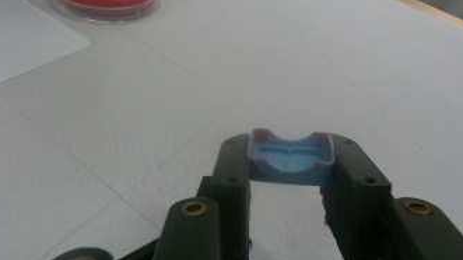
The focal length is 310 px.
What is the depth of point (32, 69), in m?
0.182
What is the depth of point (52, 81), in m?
0.179
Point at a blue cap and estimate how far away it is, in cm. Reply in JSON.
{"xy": [288, 157], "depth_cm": 8.1}
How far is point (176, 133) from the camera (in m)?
0.172
